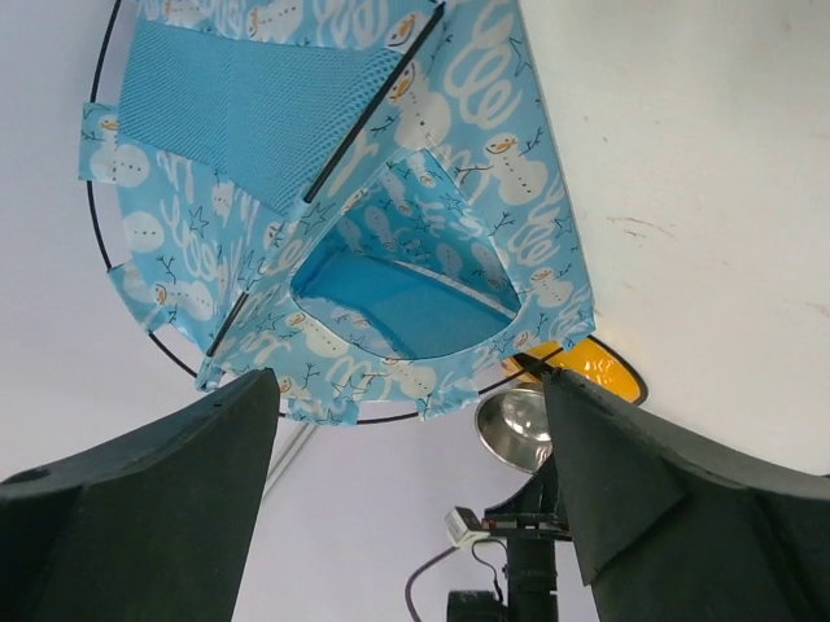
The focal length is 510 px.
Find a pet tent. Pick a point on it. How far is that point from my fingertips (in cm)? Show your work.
Where the fingertips would meet: pixel (409, 375), depth ≈ 14.9 cm
Pet tent: pixel (335, 171), depth ≈ 25.1 cm
Ahead = object depth - fingertip depth = 25.1 - 14.9 = 10.2 cm
Right of the fingertips ≈ -3.8 cm
Down from the fingertips ≈ -8.9 cm
Straight-line distance = √(ahead² + right² + down²) = √(10.2² + (-3.8)² + (-8.9)²) = 14.1 cm
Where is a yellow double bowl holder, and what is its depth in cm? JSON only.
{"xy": [592, 359], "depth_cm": 57.8}
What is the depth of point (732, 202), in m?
0.266
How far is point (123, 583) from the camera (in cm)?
7.1
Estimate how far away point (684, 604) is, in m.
0.076
